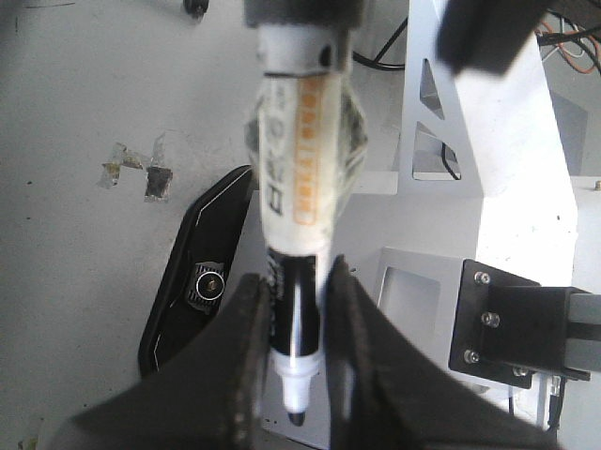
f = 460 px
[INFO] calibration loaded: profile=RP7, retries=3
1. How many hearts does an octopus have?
An octopus has three hearts.
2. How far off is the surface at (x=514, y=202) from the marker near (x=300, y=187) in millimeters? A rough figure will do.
The 3D distance between the marker near (x=300, y=187) and the surface at (x=514, y=202) comes to 409mm.
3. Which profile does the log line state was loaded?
Profile RP7.
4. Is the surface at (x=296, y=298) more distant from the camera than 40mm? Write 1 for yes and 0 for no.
1
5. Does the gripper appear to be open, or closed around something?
The gripper appears to be closed around an upright pen-like object.
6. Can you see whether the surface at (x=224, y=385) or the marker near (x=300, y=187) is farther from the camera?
Given the surface at (x=224, y=385) and the marker near (x=300, y=187), the farther one from the lens is the marker near (x=300, y=187).
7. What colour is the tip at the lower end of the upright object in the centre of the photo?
The tip at the lower end of that object is black.
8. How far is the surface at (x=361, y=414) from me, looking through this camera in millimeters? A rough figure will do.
The surface at (x=361, y=414) lies at roughly 76mm from the camera.
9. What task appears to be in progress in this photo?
The gripper appears to be holding a marker with its tip pointing downwards, possibly in order to write or to place it.
